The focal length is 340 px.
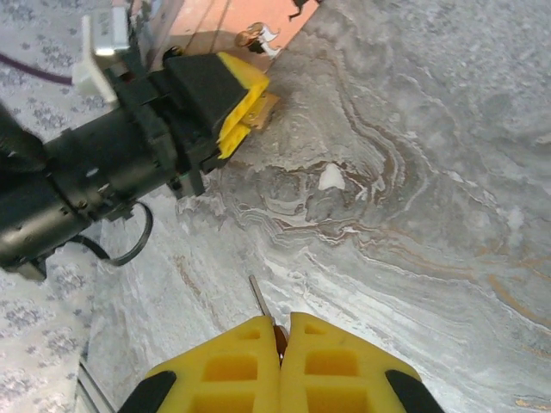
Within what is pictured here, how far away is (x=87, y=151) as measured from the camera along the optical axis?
175mm

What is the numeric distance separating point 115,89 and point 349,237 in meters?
0.16

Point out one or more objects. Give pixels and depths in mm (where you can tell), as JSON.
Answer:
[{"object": "tiny brass-gold padlock", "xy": [263, 111], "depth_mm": 223}, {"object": "slim silvery-grey metal key", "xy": [256, 294]}]

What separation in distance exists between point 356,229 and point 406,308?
0.05m

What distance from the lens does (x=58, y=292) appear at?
0.57 meters

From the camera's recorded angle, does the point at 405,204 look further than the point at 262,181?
No

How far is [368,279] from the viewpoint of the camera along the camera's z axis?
191 millimetres

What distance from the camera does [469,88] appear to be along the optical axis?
160mm

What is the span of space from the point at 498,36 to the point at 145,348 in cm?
44.5

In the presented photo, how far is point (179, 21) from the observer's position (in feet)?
0.73

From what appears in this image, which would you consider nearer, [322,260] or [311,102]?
[322,260]

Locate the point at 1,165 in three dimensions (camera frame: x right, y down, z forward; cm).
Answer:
(-12.5, -1.8, 15.1)

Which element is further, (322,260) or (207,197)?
(207,197)

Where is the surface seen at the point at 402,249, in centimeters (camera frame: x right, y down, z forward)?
(6.6, 2.3, 17.8)

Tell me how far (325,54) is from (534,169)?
15.1cm

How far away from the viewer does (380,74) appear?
199mm

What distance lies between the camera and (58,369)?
1.887ft

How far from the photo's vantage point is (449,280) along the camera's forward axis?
0.518ft
